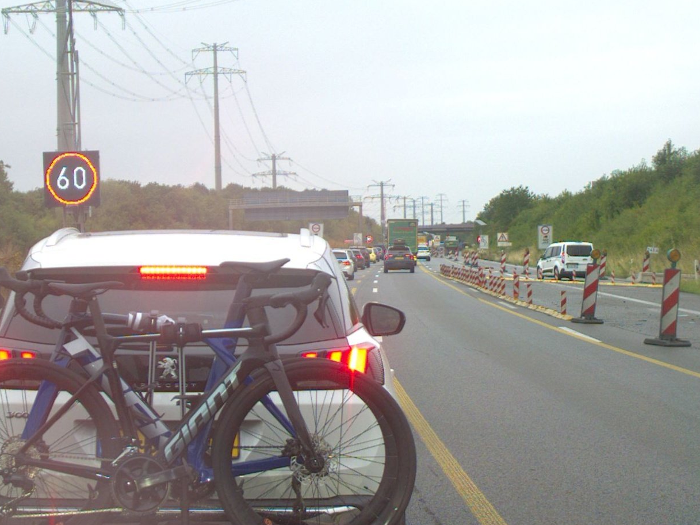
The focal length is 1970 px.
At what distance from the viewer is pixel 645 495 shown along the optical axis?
1210 centimetres

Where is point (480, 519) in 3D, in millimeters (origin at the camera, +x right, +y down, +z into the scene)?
(718, 1403, 10848)

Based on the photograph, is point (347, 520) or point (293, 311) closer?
point (347, 520)

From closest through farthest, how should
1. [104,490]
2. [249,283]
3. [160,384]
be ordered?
[104,490]
[160,384]
[249,283]

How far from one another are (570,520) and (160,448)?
4.64 meters

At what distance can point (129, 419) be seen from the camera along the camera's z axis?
696cm

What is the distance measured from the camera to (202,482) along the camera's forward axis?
6457mm

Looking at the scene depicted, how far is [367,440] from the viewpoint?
7.19 metres

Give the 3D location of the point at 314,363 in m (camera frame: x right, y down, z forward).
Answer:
(-0.12, 0.35, 6.90)

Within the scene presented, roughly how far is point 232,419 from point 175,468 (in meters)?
0.32

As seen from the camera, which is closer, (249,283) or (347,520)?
(347,520)

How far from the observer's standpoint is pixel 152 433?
21.8ft

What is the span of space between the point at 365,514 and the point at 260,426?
0.47m

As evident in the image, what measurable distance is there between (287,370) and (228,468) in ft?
1.79

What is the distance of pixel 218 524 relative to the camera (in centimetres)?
661

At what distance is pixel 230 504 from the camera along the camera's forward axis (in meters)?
6.47

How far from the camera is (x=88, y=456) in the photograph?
23.3 feet

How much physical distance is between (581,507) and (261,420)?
534cm

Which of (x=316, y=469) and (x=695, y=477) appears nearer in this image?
(x=316, y=469)

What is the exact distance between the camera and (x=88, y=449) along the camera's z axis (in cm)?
707

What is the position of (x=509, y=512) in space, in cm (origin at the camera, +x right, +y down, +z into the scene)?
(92, 143, 1132)

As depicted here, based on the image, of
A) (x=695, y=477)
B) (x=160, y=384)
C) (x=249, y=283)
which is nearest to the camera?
(x=160, y=384)

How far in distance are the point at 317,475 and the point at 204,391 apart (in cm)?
47
